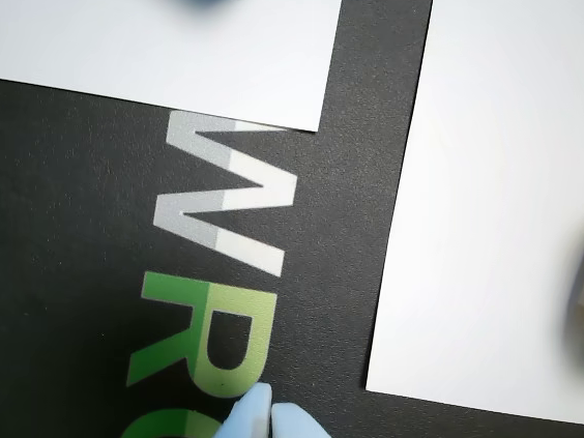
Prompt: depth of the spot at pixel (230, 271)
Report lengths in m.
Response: Depth: 0.113 m.

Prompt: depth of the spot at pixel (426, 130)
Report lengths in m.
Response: Depth: 0.120 m.

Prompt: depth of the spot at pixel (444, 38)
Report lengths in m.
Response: Depth: 0.122 m.

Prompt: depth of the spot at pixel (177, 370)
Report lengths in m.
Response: Depth: 0.110 m.

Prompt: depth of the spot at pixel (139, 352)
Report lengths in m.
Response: Depth: 0.108 m.

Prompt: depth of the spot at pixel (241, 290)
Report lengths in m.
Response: Depth: 0.113 m.

